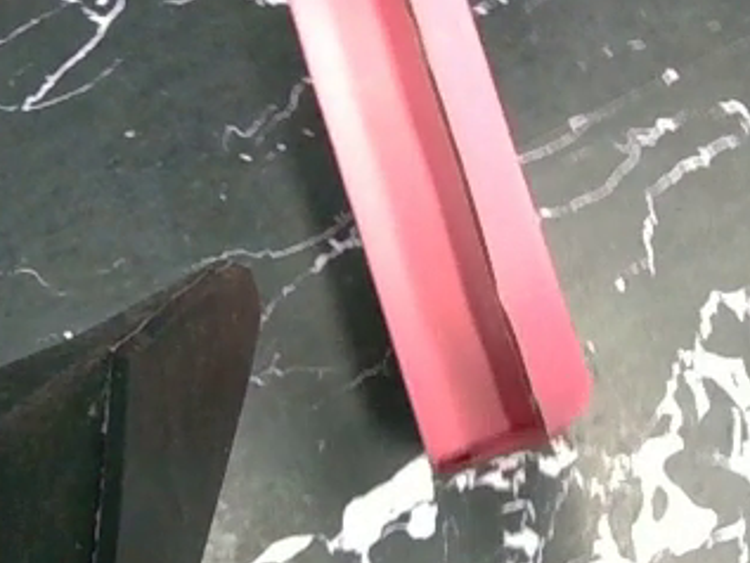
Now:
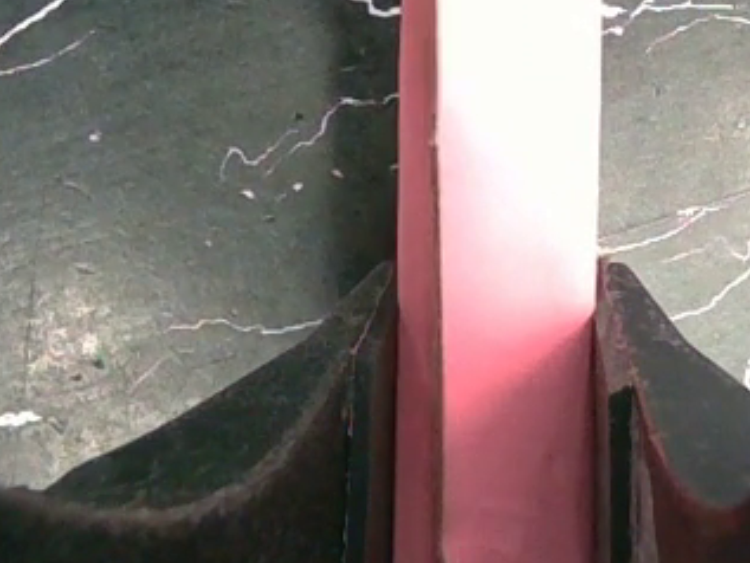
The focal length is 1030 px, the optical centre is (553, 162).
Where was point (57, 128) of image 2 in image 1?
[103, 132]
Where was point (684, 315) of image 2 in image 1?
[587, 199]
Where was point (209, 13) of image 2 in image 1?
[199, 34]
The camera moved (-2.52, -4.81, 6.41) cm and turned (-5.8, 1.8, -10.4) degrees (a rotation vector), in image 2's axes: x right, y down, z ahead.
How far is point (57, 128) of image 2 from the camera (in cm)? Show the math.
Same point in image 1: (103, 132)
Lens distortion: small
Corrected for the turn = (103, 132) rotated by (5.8, -1.8, 10.4) degrees = (81, -60)
Disparity in y = -60 - 128 = -188 px
Pixels from centre = -60 - 162 = -222 px
Depth = (focal length * move down - pixels from centre * move ahead) / disparity = (1030 * (-4.81) - (-222) * 6.41) / (-188) = (-4954.3 - (-1423.02)) / (-188) = -3531.28 / (-188) = 18.8 cm
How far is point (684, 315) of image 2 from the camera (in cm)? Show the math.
Same point in image 1: (587, 199)
Lens distortion: small
Corrected for the turn = (587, 199) rotated by (5.8, -1.8, 10.4) degrees = (557, 98)
Disparity in y = 98 - 315 = -217 px
Pixels from centre = 98 - 162 = -64 px
Depth = (focal length * move down - pixels from centre * move ahead) / disparity = (1030 * (-4.81) - (-64) * 6.41) / (-217) = (-4954.3 - (-410.24)) / (-217) = -4544.06 / (-217) = 20.9 cm
